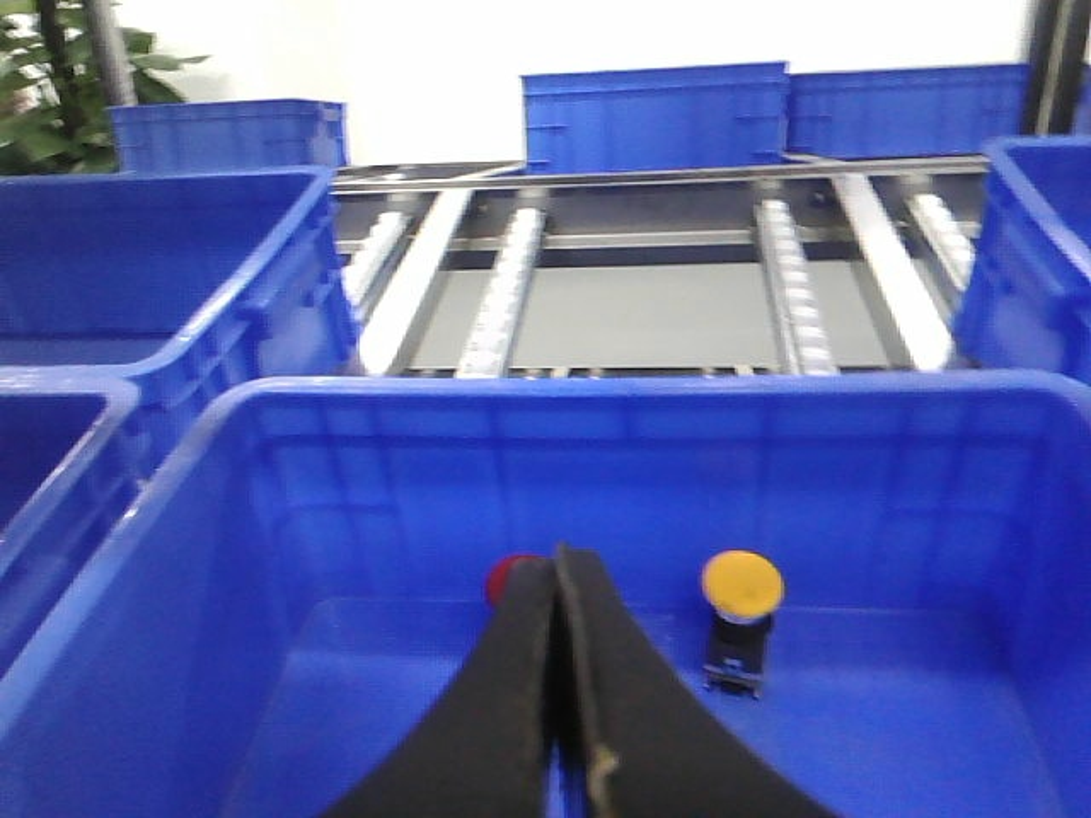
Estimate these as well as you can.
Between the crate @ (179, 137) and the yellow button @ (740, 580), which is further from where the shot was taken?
the crate
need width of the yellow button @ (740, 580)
0.04 metres
